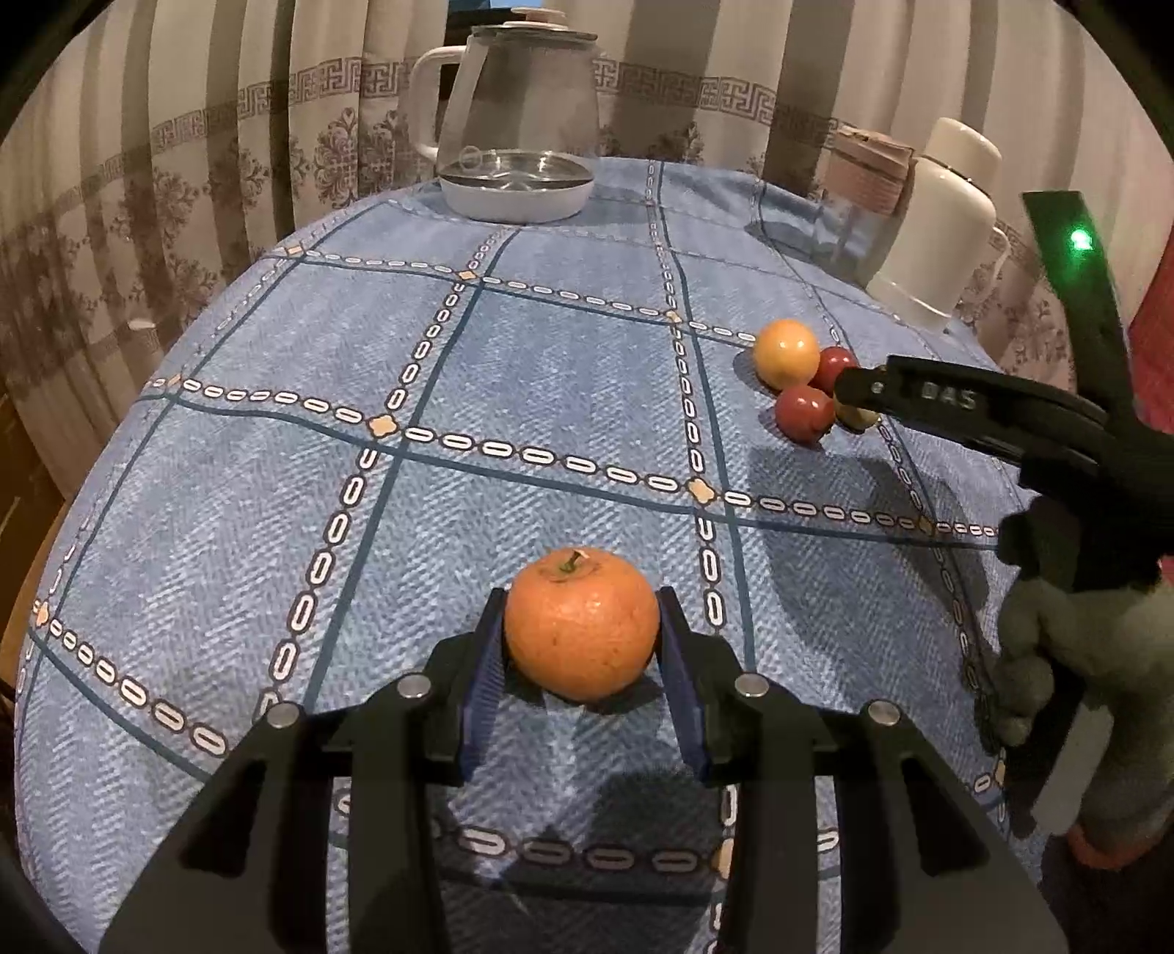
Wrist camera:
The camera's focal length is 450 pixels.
If detections are sorted by top-left-origin y in descending order, which comes first, the tangerine at pixel (582, 624) or the jar?

the tangerine

Were the tangerine at pixel (582, 624) swapped with the jar, would the tangerine at pixel (582, 624) move toward the right side of the frame?

yes

From the camera's view, to catch the jar before it topples sideways into the tangerine at pixel (582, 624), put the support on its left or right side?

left

Which is nearer to bumping into the bottom border of the picture: the yellow-orange fruit at pixel (787, 353) or the tangerine at pixel (582, 624)?

the tangerine

Treated as a south-up map, would the yellow-orange fruit at pixel (787, 353) lie to the south of the jar?

no

Is it correct to say that the jar sits nearer to the camera than the tangerine at pixel (582, 624)?

no

